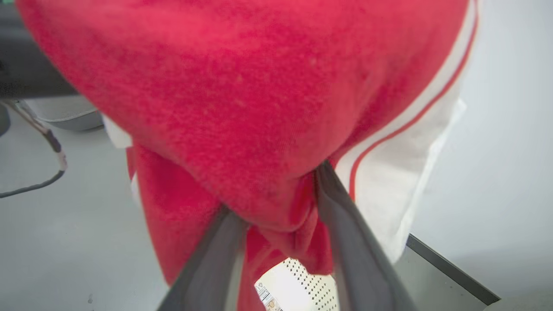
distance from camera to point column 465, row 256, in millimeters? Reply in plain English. From the viewpoint of this photo, point column 465, row 256 is 441 millimeters away.
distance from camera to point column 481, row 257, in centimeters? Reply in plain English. Measured from the camera, point column 481, row 257 is 41.6 centimeters away.
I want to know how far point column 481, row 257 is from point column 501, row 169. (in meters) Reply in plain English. The segment joining point column 481, row 257 and point column 501, row 169 has a length of 0.204 meters.
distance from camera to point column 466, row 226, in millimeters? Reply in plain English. Seen from the camera, point column 466, row 226 lies at a depth of 418 millimeters.
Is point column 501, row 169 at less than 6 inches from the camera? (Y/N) N
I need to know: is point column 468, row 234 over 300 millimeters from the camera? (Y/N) Y
